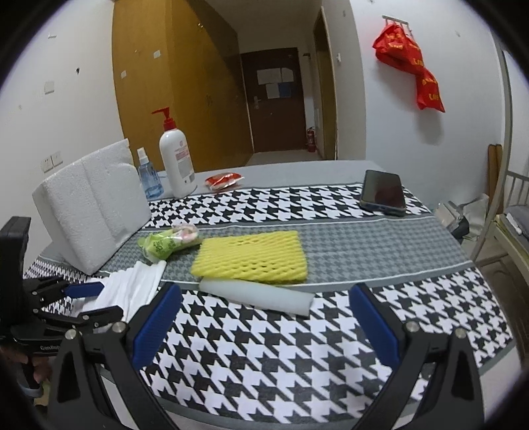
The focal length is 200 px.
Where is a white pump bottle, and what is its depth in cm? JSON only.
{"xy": [176, 162], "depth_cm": 36.9}
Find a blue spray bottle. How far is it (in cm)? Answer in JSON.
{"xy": [149, 179], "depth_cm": 42.4}
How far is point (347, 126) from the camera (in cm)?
140.9
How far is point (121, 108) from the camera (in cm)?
116.6
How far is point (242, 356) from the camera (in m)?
0.13
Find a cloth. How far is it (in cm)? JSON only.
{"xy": [132, 284], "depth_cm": 20.1}
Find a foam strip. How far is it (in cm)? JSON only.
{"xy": [258, 294], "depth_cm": 17.0}
